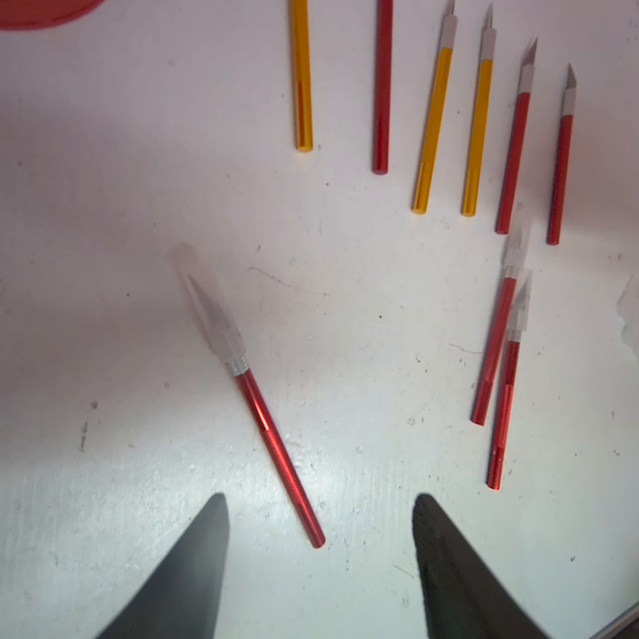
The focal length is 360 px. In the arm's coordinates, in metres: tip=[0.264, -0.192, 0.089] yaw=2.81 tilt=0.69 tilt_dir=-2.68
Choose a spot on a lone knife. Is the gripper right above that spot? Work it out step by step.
Lone knife: pixel (268, 440)
Going straight down, the gripper lands at: (236, 435)
Offset right in the picture ≈ 0.013 m
Offset up in the picture ≈ -0.002 m
Picture right, in the arm's axes = (cos(yaw), sin(yaw)) = (cos(2.81), sin(2.81)) = (-0.946, 0.326)
Picture up, in the arm's axes = (-sin(yaw), cos(yaw)) = (-0.326, -0.946)
Move = offset right × picture right + offset up × picture up = 0.013 × (-0.946, 0.326) + (-0.002) × (-0.326, -0.946) = (-0.012, 0.006) m
Target = tip + move = (0.264, -0.192) + (-0.012, 0.006) = (0.252, -0.186) m
Length of the move = √((-0.012)² + 0.006²) = 0.013 m
Lined up (within 0.02 m)? 0.013 < 0.02, so yes
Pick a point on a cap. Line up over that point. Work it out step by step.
Cap: pixel (213, 310)
Going straight down, the gripper lands at: (236, 435)
Offset right in the picture ≈ -0.010 m
Offset up in the picture ≈ 0.053 m
Picture right, in the arm's axes = (cos(yaw), sin(yaw)) = (cos(2.81), sin(2.81)) = (-0.946, 0.326)
Picture up, in the arm's axes = (-sin(yaw), cos(yaw)) = (-0.326, -0.946)
Move = offset right × picture right + offset up × picture up = -0.010 × (-0.946, 0.326) + 0.053 × (-0.326, -0.946) = (-0.008, -0.053) m
Target = tip + move = (0.264, -0.192) + (-0.008, -0.053) = (0.256, -0.245) m
Length of the move = √((-0.008)² + (-0.053)²) = 0.054 m
Lined up already (within 0.02 m)? 0.054 ≥ 0.02, so no
